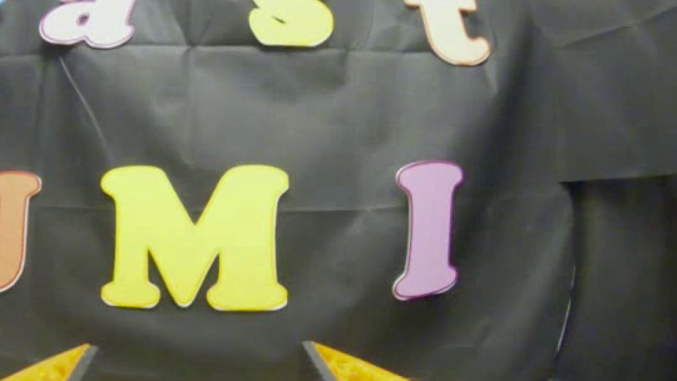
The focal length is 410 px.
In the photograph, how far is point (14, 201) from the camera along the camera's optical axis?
0.638 meters

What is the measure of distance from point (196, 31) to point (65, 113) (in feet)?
1.166

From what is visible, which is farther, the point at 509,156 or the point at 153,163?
the point at 509,156

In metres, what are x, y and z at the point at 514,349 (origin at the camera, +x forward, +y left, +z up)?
(0.864, -0.470, -0.420)

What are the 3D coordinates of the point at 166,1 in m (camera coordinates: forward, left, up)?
(0.787, 0.367, 0.510)

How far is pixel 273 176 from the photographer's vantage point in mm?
786

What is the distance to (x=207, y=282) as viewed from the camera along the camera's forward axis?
0.719 meters

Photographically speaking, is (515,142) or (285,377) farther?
(515,142)

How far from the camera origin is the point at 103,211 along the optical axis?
27.27 inches

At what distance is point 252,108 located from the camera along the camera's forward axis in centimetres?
79.1

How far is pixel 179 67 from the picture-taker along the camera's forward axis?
76.5cm

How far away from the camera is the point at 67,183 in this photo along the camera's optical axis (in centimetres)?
68.0

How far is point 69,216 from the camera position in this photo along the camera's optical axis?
0.670m

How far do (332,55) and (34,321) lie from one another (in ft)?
3.004

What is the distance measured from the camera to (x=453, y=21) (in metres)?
0.959

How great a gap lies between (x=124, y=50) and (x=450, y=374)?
3.552ft

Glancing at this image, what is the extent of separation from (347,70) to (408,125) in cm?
18.9

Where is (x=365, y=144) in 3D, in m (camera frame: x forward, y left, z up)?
(0.844, -0.059, 0.106)

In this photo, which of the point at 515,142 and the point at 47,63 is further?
the point at 515,142

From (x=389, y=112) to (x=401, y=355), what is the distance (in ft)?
1.897

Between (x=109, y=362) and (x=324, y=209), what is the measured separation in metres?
0.548
